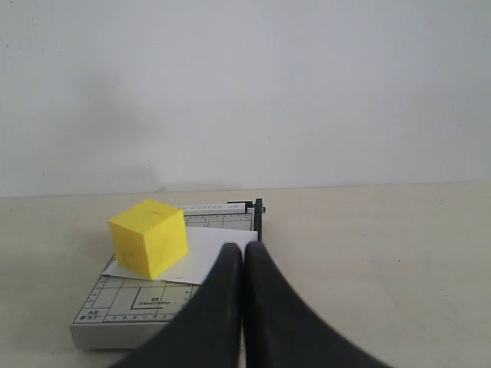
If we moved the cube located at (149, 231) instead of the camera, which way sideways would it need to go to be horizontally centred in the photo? right
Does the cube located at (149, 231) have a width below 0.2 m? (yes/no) yes
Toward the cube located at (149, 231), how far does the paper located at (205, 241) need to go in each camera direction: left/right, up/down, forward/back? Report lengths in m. 0.051 m to the left, then 0.026 m up, then 0.081 m back
